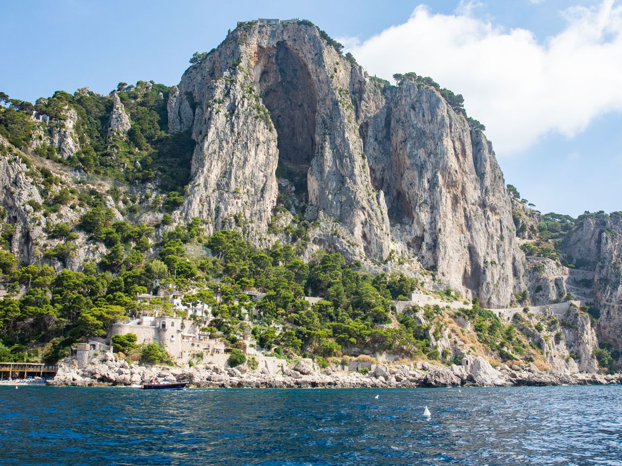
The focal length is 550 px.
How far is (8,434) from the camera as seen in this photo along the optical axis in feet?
71.1

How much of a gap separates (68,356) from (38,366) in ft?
9.42

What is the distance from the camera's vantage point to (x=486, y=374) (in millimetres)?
73444

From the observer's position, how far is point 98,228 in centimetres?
7918

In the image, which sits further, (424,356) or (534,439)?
(424,356)

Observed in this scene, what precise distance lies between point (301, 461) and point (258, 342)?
50539mm

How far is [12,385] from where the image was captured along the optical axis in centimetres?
5104

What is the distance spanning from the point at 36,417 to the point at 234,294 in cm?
4798

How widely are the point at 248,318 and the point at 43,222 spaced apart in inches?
1240

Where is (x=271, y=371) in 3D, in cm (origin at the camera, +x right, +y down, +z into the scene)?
(-448, 1592, 6423)

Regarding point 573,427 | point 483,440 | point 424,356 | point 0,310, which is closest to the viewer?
point 483,440

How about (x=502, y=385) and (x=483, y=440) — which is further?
(x=502, y=385)

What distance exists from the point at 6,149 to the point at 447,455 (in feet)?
262

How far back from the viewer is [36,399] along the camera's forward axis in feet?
120

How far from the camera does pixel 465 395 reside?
50724mm

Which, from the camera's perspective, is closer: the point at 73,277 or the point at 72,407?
the point at 72,407

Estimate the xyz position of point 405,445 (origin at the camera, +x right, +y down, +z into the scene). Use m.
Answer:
(3.61, 8.07, 20.97)

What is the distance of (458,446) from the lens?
819 inches

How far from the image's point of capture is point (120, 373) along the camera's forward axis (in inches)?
2165

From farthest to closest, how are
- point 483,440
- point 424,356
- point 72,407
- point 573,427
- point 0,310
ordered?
1. point 424,356
2. point 0,310
3. point 72,407
4. point 573,427
5. point 483,440

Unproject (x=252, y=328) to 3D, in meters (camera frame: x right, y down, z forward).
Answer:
(-7.19, 11.86, 69.29)

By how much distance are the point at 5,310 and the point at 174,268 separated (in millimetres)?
20666

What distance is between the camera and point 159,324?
6181cm
